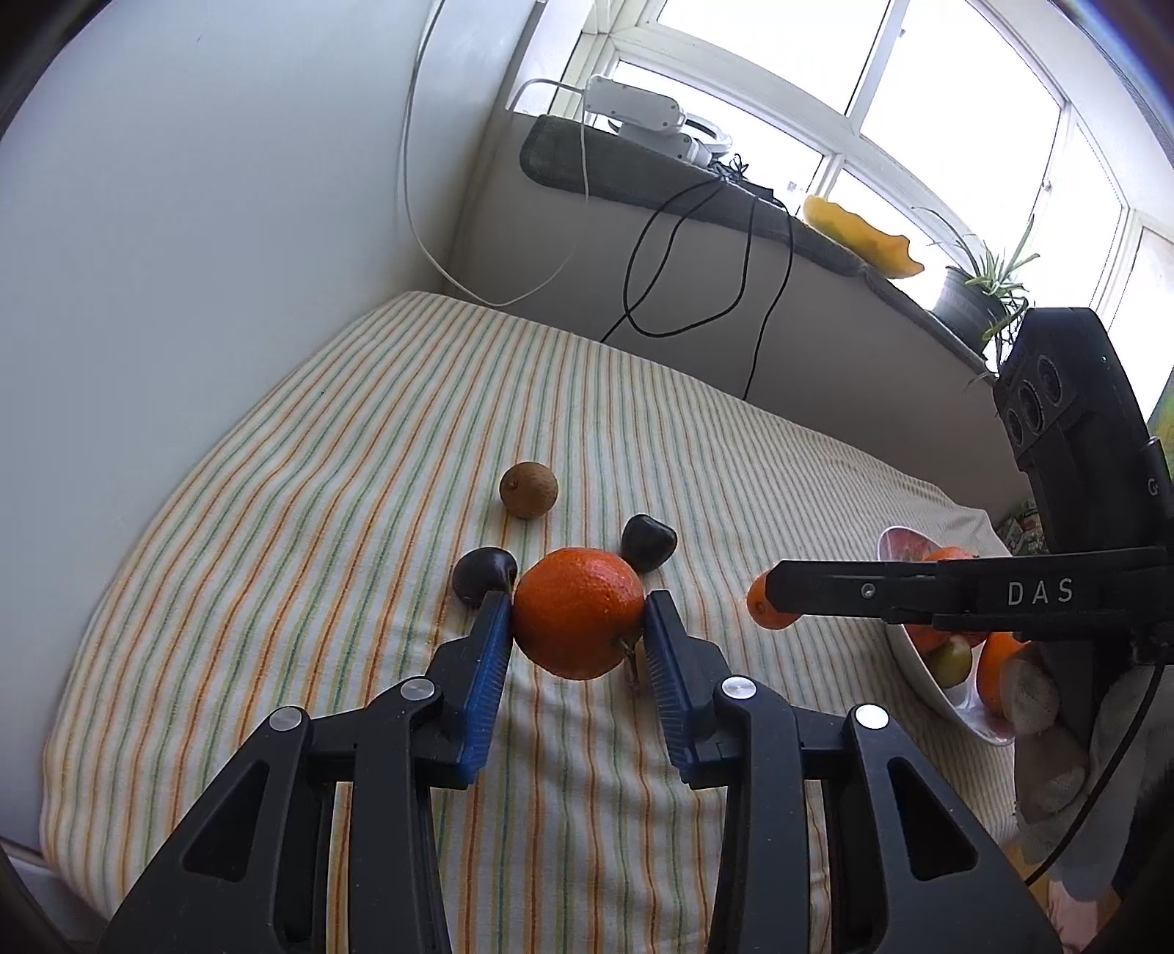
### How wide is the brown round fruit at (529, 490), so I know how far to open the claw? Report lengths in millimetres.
Roughly 26 millimetres.

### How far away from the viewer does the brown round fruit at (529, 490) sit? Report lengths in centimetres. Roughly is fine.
Roughly 19 centimetres.

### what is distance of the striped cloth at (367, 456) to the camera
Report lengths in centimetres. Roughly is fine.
Roughly 20 centimetres.

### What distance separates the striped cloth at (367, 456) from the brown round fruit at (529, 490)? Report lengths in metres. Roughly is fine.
Roughly 0.08 metres.

